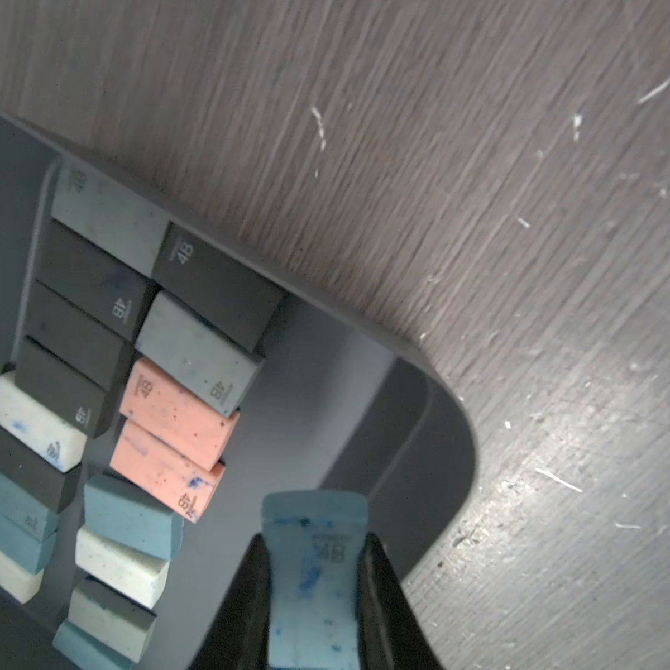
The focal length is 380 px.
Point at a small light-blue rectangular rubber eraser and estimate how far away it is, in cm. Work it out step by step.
Location: (128, 517)
Opposite edges: (84, 497), (182, 535)
Apparent size = sqrt((182 - 84)^2 + (535 - 497)^2) = 105 px
Real size ≈ 4.9 cm
Depth = focal length * real size / apparent size = 380 * 4.9 / 105 = 17.7 cm
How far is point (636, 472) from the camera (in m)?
0.125
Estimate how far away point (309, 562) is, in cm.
8.4
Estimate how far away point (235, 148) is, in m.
0.129
